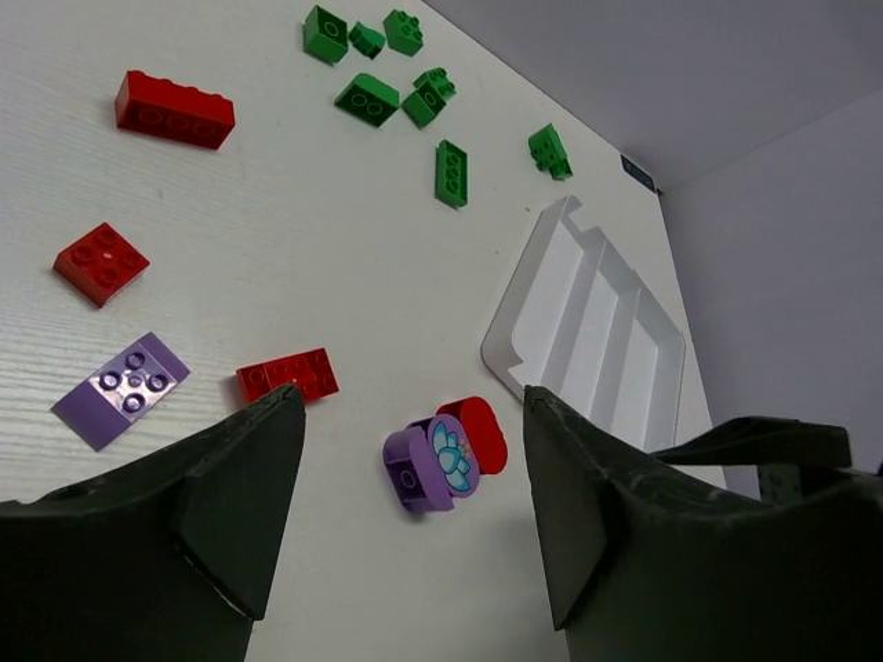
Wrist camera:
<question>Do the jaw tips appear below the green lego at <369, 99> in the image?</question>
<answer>yes</answer>
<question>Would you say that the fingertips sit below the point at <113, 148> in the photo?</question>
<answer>yes</answer>
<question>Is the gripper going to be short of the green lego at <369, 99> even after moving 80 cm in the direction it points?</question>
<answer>no</answer>
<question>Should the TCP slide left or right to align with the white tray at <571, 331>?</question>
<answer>right</answer>
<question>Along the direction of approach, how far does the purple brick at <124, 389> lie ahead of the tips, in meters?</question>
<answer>0.072 m</answer>
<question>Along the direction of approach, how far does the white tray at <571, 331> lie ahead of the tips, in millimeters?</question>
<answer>283 mm</answer>
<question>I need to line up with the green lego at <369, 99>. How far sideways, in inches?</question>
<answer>left 2.0 in</answer>
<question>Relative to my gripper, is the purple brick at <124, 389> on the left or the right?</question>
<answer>left</answer>
